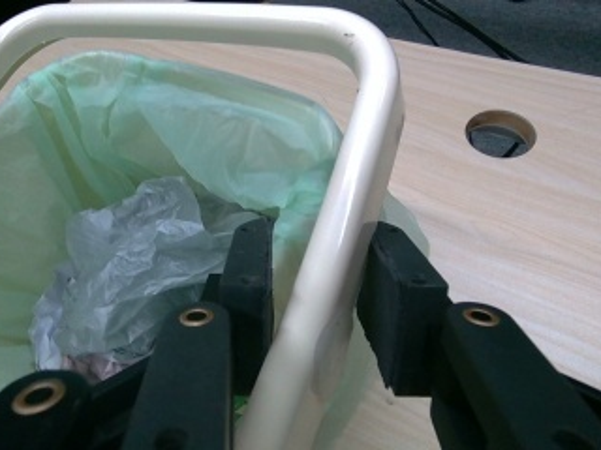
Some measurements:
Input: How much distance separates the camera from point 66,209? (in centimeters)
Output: roughly 20.8 centimeters
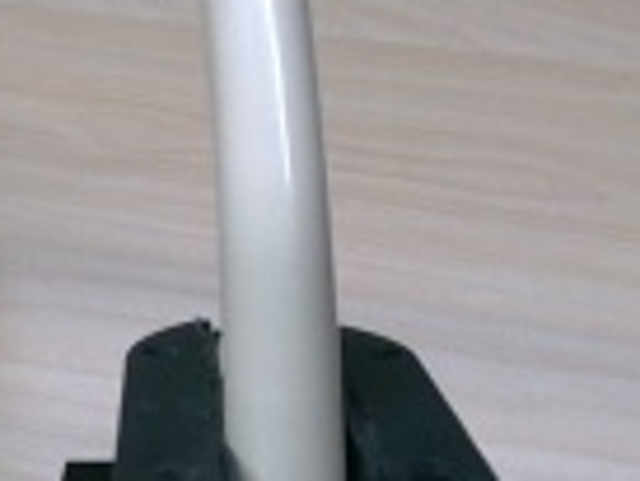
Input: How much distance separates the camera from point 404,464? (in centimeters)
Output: roughly 7.9 centimeters
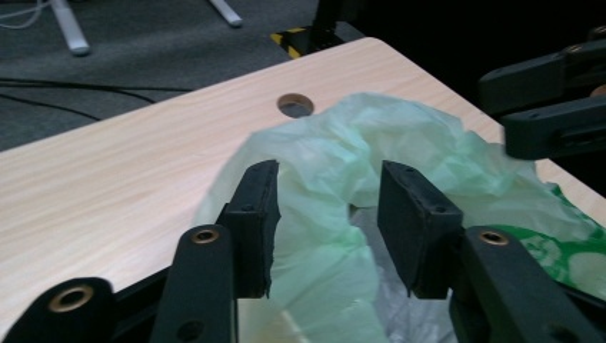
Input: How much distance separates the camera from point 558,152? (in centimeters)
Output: roughly 14.2 centimeters
